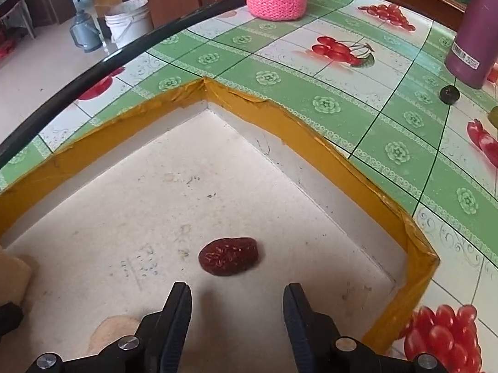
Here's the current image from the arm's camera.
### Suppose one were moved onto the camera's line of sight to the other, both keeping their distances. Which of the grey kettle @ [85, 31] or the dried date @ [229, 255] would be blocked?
The grey kettle

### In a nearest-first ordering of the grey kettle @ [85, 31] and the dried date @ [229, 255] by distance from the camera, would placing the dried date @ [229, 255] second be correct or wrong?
Wrong

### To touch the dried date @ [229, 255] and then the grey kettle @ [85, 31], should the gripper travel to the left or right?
Left

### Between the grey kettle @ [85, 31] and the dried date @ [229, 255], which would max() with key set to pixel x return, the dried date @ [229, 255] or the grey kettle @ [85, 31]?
The dried date

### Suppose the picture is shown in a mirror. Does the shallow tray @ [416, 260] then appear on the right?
No

